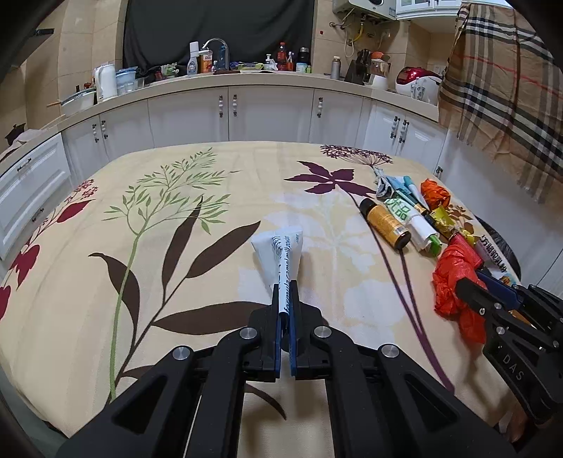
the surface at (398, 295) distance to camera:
16.2 cm.
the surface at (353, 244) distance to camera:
20.7 cm.
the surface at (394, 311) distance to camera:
15.0 cm.
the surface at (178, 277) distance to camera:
16.0 cm.
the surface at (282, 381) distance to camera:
10.9 cm.
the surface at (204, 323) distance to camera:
13.3 cm.
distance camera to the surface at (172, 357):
6.1 cm.
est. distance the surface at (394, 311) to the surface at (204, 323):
14.5 cm.
